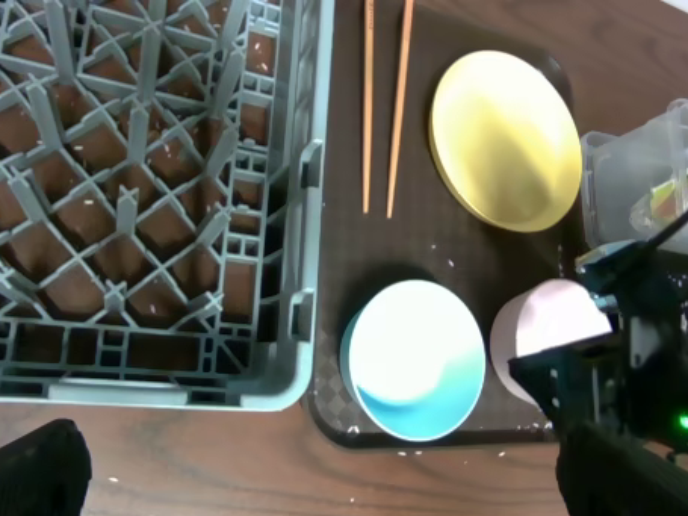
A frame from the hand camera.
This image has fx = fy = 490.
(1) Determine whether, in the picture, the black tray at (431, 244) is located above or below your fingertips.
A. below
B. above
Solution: B
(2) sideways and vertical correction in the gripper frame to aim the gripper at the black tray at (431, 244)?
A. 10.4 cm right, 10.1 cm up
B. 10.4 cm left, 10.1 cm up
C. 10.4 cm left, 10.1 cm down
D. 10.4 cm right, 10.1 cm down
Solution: D
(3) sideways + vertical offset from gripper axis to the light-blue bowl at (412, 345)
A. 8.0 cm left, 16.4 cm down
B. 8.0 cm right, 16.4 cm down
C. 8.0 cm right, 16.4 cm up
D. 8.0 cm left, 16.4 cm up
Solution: B
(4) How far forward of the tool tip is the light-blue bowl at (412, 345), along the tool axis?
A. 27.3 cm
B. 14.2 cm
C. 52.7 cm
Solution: A
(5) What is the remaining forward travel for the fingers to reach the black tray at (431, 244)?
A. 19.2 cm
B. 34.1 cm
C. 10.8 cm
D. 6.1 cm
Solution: B
